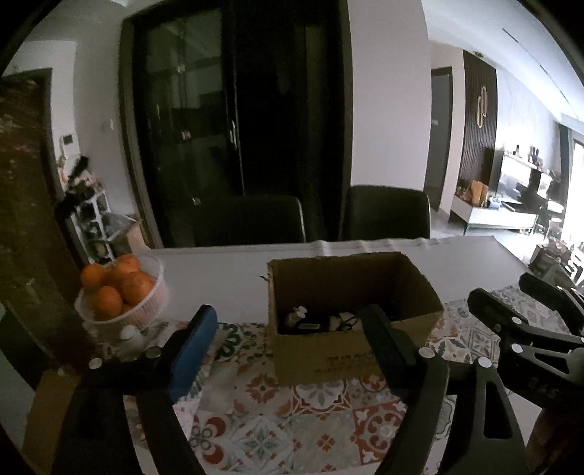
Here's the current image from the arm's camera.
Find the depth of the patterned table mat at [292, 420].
The camera is 26.4 cm from the patterned table mat at [292, 420].
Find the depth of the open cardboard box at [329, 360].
The camera is 26.6 cm from the open cardboard box at [329, 360].
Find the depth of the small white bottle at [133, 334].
The camera is 31.0 cm from the small white bottle at [133, 334].
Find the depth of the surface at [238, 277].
The camera is 55.2 cm from the surface at [238, 277].
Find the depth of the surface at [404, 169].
The camera is 136.5 cm from the surface at [404, 169].
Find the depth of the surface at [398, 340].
The camera is 8.5 cm from the surface at [398, 340].
